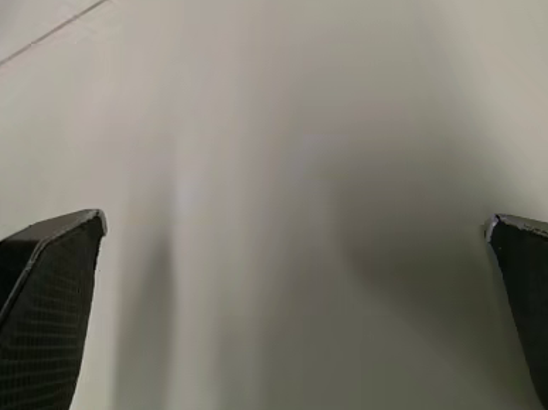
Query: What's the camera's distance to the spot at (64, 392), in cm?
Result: 7.8
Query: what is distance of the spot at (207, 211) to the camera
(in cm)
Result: 14.1
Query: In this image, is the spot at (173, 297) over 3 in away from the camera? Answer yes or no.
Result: yes
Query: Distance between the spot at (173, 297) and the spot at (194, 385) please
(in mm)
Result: 22
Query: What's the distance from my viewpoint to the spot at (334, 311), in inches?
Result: 4.4
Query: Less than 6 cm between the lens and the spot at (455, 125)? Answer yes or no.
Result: no
